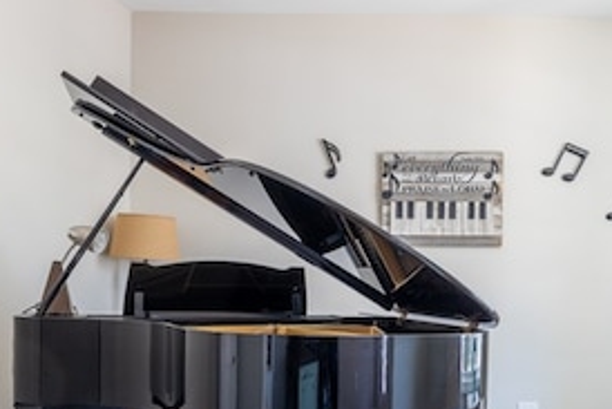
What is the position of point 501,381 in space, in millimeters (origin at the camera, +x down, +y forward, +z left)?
(1013, 3588, -1126)

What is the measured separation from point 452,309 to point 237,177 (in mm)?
850

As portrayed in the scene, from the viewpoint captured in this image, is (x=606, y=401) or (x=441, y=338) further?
(x=606, y=401)

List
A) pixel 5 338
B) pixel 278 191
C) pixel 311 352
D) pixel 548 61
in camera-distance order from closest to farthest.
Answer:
pixel 311 352
pixel 278 191
pixel 5 338
pixel 548 61

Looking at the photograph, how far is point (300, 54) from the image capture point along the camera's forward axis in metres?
4.09

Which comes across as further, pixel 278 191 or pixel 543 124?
pixel 543 124

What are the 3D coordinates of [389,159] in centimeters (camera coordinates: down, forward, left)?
(-25, 387, -50)

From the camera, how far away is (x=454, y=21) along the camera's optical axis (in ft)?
12.8

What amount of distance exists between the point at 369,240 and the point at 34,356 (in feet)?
4.16

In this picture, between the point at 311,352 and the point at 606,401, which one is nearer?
the point at 311,352

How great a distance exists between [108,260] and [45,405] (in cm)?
155

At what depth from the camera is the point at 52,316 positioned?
2.56 meters

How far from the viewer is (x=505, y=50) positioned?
12.5 ft

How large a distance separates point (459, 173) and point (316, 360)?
236 cm

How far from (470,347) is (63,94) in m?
2.65

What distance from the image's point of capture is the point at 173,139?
6.80 feet

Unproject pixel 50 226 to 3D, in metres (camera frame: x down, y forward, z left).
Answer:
(0.14, 3.55, 1.19)

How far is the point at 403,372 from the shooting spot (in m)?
1.67

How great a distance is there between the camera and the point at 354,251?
241 centimetres

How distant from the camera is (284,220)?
245cm

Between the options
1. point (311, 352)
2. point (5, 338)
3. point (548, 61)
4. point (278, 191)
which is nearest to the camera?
point (311, 352)

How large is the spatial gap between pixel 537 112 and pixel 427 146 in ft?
2.16

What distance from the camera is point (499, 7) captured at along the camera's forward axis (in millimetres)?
3728
